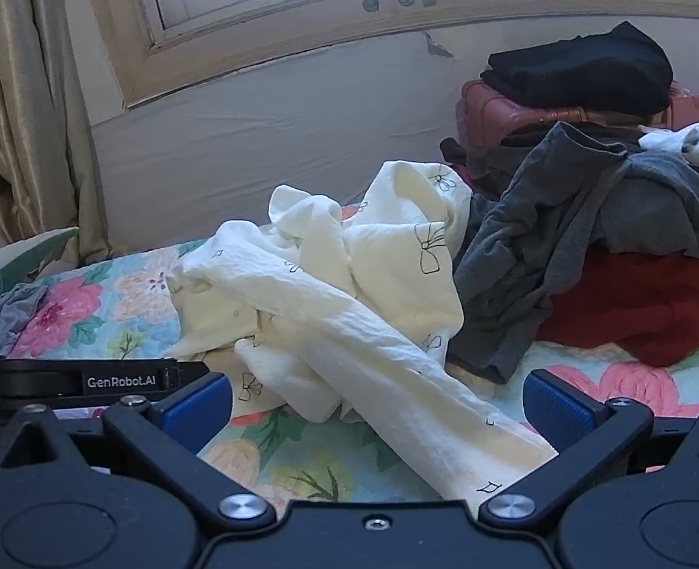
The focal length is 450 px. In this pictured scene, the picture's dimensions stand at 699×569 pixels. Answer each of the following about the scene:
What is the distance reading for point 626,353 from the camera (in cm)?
32.1

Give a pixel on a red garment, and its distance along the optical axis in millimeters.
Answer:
(646, 305), 324 millimeters

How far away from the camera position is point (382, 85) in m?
0.841

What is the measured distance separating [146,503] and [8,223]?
41.27 inches

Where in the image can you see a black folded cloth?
(583, 71)

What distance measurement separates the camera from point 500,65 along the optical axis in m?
0.722

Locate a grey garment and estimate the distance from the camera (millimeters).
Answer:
(566, 226), 341 millimeters

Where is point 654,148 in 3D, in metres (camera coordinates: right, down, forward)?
(0.336, -0.149, 0.401)

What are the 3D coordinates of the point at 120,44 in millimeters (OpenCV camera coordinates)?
(-478, -483, 746)

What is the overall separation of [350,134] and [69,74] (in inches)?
24.52

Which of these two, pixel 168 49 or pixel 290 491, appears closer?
pixel 290 491

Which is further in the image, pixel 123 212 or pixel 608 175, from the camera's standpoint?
pixel 123 212

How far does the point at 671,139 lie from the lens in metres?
0.393

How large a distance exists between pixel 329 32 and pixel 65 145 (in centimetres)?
60.8

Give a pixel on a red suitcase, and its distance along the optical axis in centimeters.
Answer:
[480, 105], 73.0 centimeters

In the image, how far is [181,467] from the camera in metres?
0.066

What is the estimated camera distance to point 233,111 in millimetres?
855

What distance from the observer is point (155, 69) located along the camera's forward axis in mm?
794

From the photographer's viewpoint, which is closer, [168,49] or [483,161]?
[483,161]

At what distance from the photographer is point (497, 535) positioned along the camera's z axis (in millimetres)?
51

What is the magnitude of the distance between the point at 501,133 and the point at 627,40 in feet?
1.213
